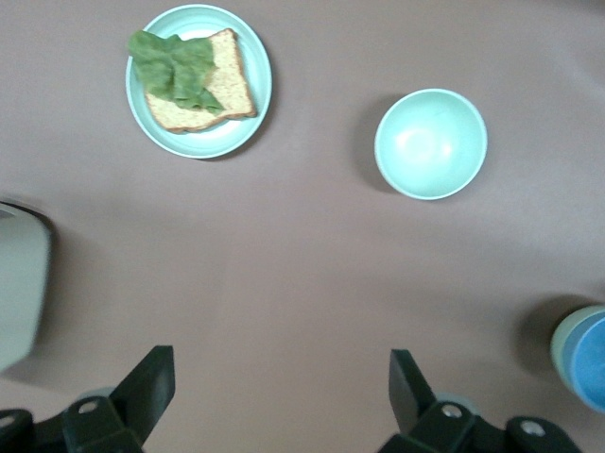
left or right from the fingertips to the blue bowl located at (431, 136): right
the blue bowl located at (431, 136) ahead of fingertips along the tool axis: 340 mm
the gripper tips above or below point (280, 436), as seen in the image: above
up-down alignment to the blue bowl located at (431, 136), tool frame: 159 mm up
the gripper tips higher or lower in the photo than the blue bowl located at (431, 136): lower
